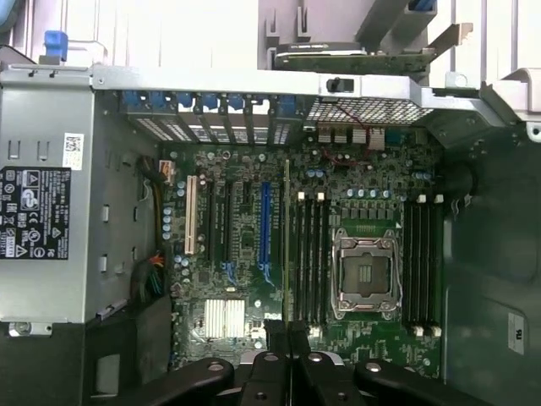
Can the hand, opened 0.032 m, get around the CPU socket? Write 1 for yes and 0 for no.
0

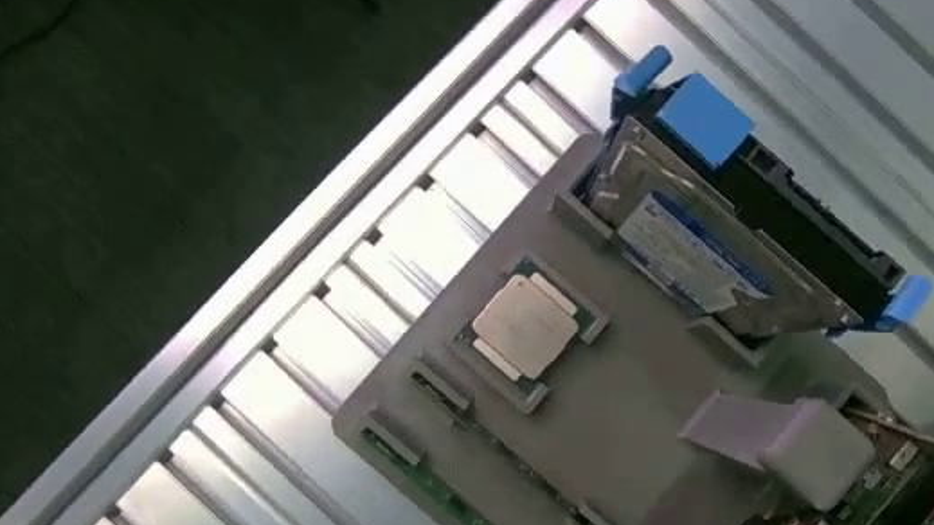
Can the hand, opened 0.02 m, get around the processor chip at <526, 324>? Write 1 for yes and 0 for no.
0

